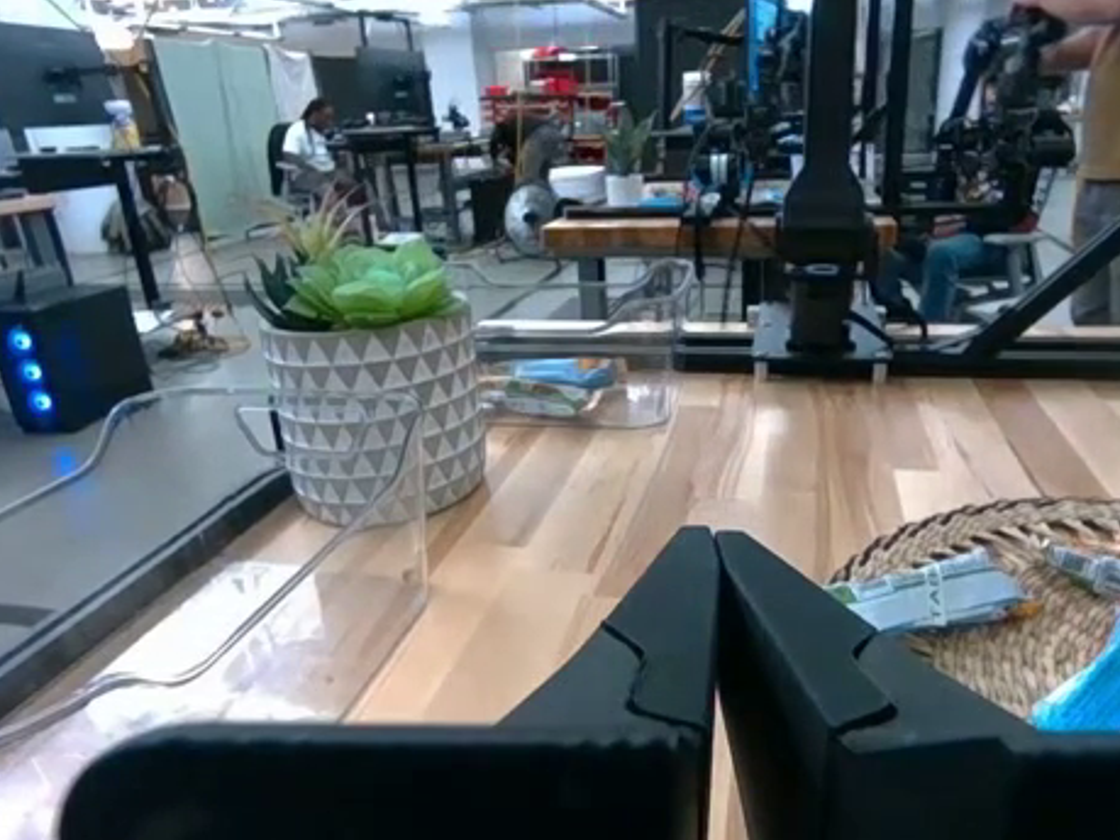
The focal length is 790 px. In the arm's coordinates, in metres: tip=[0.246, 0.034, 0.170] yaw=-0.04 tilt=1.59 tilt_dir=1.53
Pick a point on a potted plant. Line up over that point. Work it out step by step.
Potted plant: pixel (367, 321)
Spot straight below the gripper: below the image
Offset right in the image ~ -0.179 m
Offset up in the image ~ 0.360 m
Image right, in the arm's axes = (cos(yaw), sin(yaw)) = (cos(-0.04), sin(-0.04)) = (0.999, -0.040)
Image up, in the arm's axes = (-sin(yaw), cos(yaw)) = (0.040, 0.999)
Move = offset right * image right + offset up * image up = -0.179 * (0.999, -0.040) + 0.360 * (0.040, 0.999) = (-0.164, 0.367) m
Target = tip + move = (0.246, 0.034) + (-0.164, 0.367) = (0.082, 0.401) m
Distance to move = sqrt((-0.164)**2 + 0.367**2) = 0.402 m
Lined up before moving (within 0.02 m)? 0.402 >= 0.02, so no
